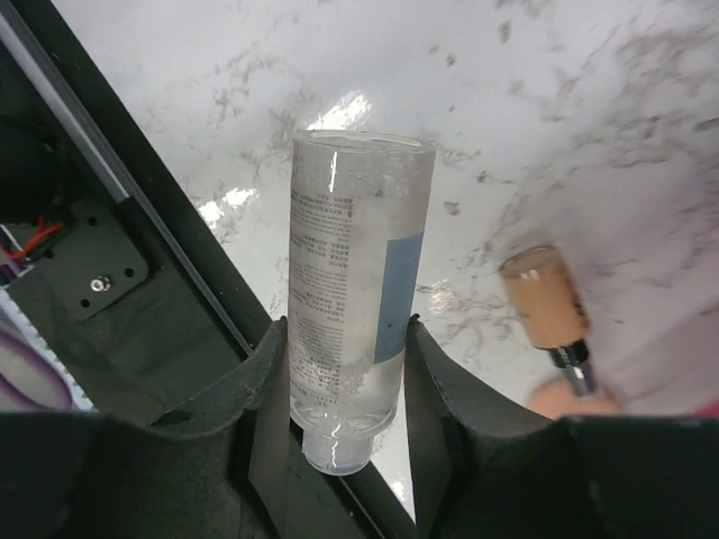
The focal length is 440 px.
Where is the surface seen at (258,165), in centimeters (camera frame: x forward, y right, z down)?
(27.8, -6.2, -6.6)

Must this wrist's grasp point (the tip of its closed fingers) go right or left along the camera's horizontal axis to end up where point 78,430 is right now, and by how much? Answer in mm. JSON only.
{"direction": "left", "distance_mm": 20}

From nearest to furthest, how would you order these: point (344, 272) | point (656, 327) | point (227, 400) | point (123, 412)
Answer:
point (227, 400) → point (344, 272) → point (656, 327) → point (123, 412)

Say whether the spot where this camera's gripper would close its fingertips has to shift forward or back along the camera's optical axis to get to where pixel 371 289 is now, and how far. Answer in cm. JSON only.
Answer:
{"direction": "back", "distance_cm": 3.0}

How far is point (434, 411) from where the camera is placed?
0.082 metres

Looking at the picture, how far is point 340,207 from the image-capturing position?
10.9 centimetres

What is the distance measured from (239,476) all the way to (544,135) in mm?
258

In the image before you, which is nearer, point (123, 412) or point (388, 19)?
point (388, 19)

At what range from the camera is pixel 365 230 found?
0.364ft

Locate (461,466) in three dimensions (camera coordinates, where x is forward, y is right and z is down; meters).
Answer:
(0.062, 0.015, 0.028)

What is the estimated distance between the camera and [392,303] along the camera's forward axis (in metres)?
0.125

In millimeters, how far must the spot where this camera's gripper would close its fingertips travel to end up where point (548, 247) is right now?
160

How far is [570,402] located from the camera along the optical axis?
0.278 metres

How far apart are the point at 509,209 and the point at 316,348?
18.6cm

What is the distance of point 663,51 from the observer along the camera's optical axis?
24.5cm

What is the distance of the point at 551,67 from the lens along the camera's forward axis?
0.826ft

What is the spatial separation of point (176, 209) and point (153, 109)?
2.53 inches

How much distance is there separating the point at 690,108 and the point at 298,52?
0.230 m

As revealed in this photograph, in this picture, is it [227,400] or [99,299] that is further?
[99,299]

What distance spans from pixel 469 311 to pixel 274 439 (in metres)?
0.211

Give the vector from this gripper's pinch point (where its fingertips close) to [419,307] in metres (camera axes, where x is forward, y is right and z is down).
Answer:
(0.137, 0.042, 0.003)

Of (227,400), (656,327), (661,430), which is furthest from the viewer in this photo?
(656,327)

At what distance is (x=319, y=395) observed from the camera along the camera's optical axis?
0.439ft

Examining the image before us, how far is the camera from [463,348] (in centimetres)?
28.9

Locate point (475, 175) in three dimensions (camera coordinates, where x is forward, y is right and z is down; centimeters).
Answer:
(26.7, 7.2, -5.8)

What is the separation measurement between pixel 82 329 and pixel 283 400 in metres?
0.267
